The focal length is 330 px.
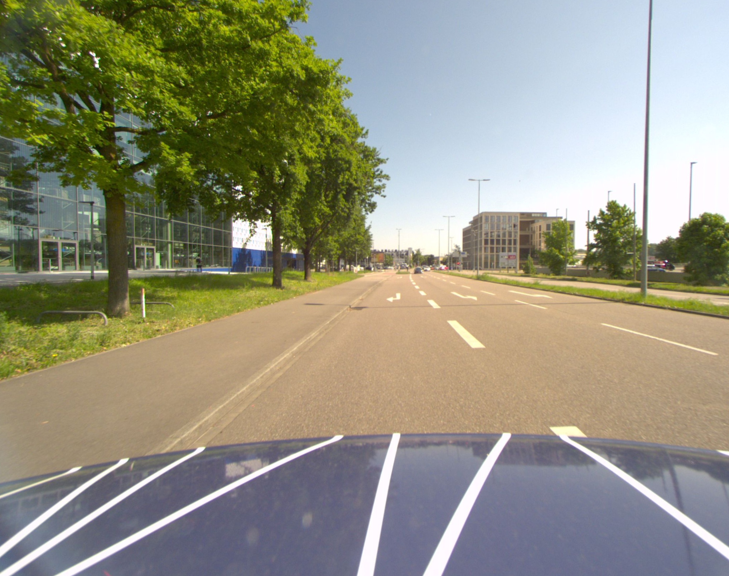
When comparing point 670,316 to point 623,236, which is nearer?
point 670,316

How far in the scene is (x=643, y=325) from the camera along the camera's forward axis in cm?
811

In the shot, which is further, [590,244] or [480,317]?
[590,244]

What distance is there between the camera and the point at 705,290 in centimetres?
2139

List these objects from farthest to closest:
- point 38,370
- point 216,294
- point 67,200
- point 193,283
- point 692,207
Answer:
point 692,207 → point 67,200 → point 193,283 → point 216,294 → point 38,370

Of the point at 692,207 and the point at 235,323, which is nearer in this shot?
the point at 235,323

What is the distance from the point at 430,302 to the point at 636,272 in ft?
115

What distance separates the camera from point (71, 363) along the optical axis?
5.73 m

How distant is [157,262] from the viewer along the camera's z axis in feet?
114

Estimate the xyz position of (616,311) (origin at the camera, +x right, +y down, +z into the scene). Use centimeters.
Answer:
(863, 80, 1031)

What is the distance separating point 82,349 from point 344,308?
26.0 ft

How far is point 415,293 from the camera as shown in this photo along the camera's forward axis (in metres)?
20.7

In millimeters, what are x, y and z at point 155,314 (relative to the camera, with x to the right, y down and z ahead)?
(-5817, 719, 9967)

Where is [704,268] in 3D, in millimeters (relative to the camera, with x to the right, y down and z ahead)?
(30323, -1681, 25896)

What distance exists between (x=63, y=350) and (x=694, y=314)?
15188 mm

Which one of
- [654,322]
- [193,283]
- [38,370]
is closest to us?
[38,370]

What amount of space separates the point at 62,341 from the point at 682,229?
42523 millimetres

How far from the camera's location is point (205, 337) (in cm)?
785

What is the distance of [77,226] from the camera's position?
1030 inches

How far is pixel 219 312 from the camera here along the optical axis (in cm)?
1086

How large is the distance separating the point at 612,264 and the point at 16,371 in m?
53.9

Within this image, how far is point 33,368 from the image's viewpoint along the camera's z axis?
5521mm

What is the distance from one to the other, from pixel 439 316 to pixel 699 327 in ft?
22.2
